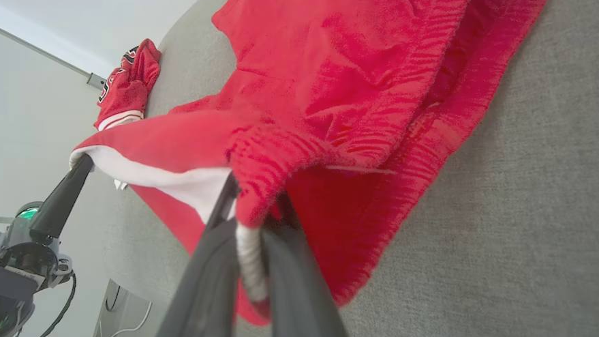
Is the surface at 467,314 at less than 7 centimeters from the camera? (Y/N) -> N
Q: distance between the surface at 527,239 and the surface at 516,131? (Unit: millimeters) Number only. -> 38
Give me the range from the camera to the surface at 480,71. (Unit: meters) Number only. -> 0.148
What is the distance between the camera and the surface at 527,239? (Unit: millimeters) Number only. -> 120
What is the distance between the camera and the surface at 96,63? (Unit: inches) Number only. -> 40.6
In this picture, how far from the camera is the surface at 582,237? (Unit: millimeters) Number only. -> 110
